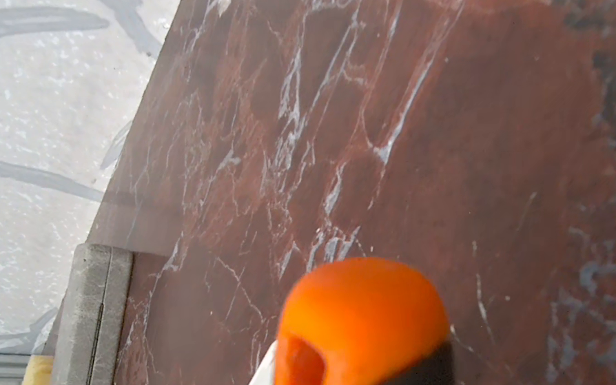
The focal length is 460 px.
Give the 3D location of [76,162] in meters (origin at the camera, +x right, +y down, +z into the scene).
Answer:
(-0.263, -0.027, 0.573)

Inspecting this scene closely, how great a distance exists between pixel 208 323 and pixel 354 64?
14.1 cm

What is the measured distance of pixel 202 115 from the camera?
319 mm

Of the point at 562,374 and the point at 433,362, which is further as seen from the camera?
the point at 562,374

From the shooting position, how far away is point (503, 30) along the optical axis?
0.410 feet

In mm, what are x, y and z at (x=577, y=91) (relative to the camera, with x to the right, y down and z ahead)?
(60, -21, 103)

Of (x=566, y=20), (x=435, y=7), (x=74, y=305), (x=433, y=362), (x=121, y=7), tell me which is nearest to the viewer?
(x=433, y=362)

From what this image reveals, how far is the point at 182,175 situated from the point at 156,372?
0.12 meters

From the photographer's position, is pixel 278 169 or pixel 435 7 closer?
pixel 435 7

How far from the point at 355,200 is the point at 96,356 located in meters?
0.29

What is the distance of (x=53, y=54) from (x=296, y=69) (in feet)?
1.18

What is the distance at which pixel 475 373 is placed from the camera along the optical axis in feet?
0.34

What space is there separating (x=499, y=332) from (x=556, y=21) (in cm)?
7.0

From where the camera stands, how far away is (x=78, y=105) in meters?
0.53

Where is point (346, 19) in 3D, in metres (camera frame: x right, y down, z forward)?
(0.016, -0.062, 0.193)

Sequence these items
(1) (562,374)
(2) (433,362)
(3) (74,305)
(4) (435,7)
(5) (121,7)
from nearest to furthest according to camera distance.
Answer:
1. (2) (433,362)
2. (1) (562,374)
3. (4) (435,7)
4. (3) (74,305)
5. (5) (121,7)

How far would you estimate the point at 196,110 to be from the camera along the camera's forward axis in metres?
0.33

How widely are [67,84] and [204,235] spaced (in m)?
0.32

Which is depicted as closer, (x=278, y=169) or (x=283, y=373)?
(x=283, y=373)

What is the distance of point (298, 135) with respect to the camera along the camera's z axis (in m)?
0.20

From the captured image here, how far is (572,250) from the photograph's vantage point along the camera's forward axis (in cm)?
9.3

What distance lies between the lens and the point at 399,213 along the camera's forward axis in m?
0.14

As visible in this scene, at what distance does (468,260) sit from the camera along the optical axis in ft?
0.38
